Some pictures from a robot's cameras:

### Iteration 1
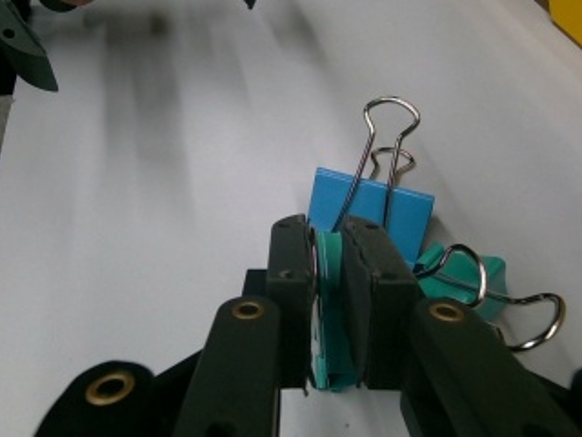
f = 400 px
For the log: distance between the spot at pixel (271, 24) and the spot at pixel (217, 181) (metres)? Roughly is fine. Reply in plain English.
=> As the crow flies, the spot at pixel (271, 24) to the spot at pixel (217, 181) is 0.12 metres.
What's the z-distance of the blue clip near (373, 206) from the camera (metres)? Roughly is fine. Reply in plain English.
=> In camera coordinates, the blue clip near (373, 206) has a depth of 0.14 metres.
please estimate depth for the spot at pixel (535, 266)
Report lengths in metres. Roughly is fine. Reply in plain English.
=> The depth at the spot at pixel (535, 266) is 0.14 metres.
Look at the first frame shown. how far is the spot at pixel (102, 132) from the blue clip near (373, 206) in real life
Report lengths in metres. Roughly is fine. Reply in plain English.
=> As the crow flies, the blue clip near (373, 206) to the spot at pixel (102, 132) is 0.15 metres.

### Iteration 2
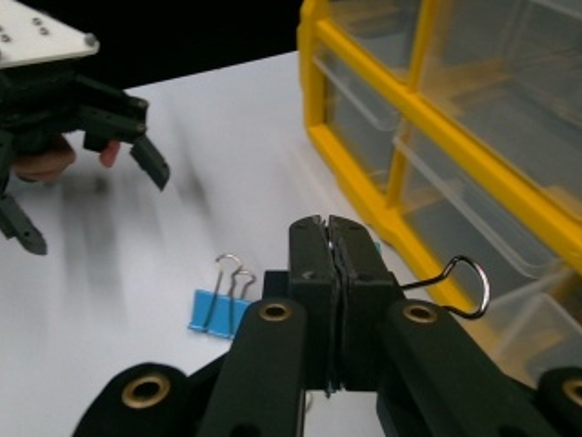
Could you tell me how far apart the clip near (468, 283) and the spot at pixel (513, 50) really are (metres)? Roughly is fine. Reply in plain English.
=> The actual distance between the clip near (468, 283) and the spot at pixel (513, 50) is close to 0.14 metres.
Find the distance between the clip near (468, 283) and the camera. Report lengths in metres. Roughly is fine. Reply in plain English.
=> The depth at the clip near (468, 283) is 0.24 metres.
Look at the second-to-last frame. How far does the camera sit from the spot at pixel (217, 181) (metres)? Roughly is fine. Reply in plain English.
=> The camera is separated from the spot at pixel (217, 181) by 0.17 metres.
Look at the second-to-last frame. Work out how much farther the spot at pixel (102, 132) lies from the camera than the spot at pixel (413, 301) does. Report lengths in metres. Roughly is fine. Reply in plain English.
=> The front-to-back separation from the spot at pixel (413, 301) back to the spot at pixel (102, 132) is 0.13 metres.
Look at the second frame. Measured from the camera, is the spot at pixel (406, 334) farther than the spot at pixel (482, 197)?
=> no
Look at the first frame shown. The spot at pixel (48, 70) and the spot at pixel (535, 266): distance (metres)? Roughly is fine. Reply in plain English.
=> The vector from the spot at pixel (48, 70) to the spot at pixel (535, 266) has a length of 0.18 metres.
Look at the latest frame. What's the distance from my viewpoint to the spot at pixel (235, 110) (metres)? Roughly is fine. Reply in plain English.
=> The depth of the spot at pixel (235, 110) is 0.45 metres.
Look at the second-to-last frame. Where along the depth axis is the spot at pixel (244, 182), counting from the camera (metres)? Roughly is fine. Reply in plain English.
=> The spot at pixel (244, 182) sits 0.17 metres from the camera.
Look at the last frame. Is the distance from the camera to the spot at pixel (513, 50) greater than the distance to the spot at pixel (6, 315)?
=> no
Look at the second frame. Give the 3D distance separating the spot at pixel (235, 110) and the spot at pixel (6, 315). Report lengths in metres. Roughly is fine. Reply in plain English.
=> Measured point to point, the spot at pixel (235, 110) and the spot at pixel (6, 315) are 0.29 metres apart.
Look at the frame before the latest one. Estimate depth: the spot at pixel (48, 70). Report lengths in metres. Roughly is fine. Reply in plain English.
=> The range from the camera to the spot at pixel (48, 70) is 0.13 metres.
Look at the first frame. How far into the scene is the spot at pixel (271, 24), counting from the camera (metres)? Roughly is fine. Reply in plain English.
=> The range from the camera to the spot at pixel (271, 24) is 0.23 metres.
